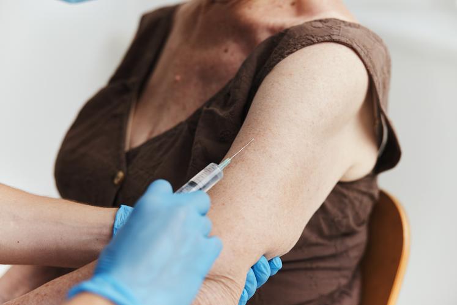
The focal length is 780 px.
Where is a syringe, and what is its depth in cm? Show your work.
Position in the image: (208, 176)
Opposite edges: (177, 193), (253, 140)
Size in the image = sqrt((253 - 177)^2 + (193 - 140)^2) = 93 px
Actual size ≈ 9.7 cm
Depth = focal length * actual size / size in the image = 780 * 9.7 / 93 = 81.4 cm
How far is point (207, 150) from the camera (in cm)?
93.9
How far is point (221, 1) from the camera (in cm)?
112.7
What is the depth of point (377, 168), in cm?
105.8
